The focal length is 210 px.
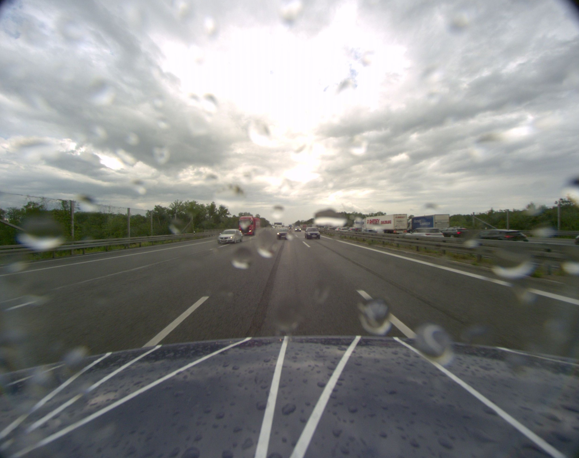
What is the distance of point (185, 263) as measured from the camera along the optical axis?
33.6ft

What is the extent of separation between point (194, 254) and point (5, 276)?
7337mm

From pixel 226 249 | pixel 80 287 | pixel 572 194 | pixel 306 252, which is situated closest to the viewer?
pixel 80 287

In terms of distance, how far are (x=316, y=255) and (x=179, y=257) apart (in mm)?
7865

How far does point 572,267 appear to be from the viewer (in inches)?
198

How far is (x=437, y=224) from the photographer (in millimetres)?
34763

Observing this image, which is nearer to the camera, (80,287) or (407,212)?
(80,287)

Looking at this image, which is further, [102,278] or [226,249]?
[226,249]

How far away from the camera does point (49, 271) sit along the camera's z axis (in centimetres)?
913

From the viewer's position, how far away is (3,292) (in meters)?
6.05

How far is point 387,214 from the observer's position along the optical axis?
42525mm

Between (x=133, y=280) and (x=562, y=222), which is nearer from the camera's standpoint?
(x=133, y=280)

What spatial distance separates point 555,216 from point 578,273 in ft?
134

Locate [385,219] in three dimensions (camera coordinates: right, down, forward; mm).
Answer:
(19334, -1910, 42855)

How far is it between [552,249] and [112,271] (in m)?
14.5

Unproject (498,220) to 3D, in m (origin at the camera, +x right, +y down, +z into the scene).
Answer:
(37.94, -1.60, 39.13)

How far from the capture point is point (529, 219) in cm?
3305

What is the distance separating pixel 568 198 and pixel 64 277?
8905 cm

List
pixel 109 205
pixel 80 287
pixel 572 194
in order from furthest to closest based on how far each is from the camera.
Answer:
pixel 572 194
pixel 109 205
pixel 80 287

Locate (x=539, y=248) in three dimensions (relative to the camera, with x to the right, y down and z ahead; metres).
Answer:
(6.74, 0.53, 5.80)

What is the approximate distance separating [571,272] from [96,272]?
14852 millimetres

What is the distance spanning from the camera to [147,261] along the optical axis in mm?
11288

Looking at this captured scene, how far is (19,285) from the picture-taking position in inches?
268
